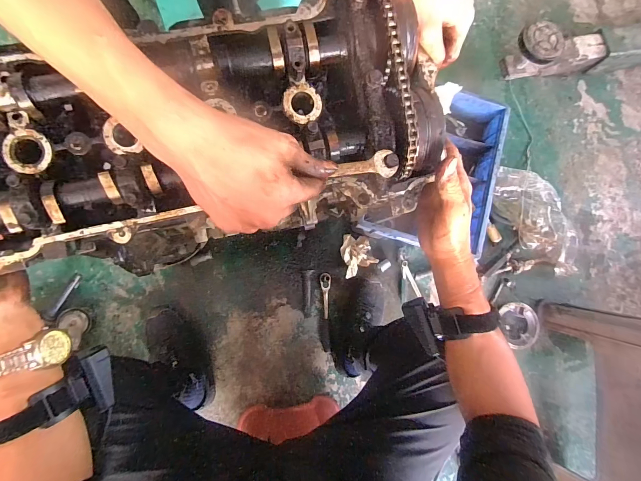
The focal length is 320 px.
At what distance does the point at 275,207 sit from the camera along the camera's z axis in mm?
233

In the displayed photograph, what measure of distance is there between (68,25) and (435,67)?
1.047 ft

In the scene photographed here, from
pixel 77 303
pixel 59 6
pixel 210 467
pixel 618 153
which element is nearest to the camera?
pixel 59 6

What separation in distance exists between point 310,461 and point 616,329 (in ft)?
2.339

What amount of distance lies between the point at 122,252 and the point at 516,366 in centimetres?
58.3

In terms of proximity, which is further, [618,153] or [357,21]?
[618,153]

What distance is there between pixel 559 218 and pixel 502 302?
0.262m

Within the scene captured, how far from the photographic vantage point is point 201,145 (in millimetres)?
213

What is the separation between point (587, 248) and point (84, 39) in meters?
1.172

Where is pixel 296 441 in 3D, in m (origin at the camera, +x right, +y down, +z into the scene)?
(-0.038, 0.316, 0.503)

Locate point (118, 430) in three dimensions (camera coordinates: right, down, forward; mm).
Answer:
(-244, 229, 385)

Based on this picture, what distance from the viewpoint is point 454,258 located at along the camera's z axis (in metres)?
0.350

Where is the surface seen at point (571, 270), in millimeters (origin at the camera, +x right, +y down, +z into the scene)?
(670, 80, 854)

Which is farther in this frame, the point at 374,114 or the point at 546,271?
the point at 546,271

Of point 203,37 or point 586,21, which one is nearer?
point 203,37

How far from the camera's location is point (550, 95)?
3.394 feet

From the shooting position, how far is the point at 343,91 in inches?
12.92

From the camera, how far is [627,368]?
2.165 feet

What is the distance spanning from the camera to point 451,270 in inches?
14.14

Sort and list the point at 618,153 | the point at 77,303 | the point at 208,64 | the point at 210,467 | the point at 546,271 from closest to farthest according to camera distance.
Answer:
the point at 208,64 → the point at 210,467 → the point at 77,303 → the point at 546,271 → the point at 618,153

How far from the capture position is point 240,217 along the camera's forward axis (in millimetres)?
241

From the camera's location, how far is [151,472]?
1.316 feet

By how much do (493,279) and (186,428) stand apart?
0.794 metres
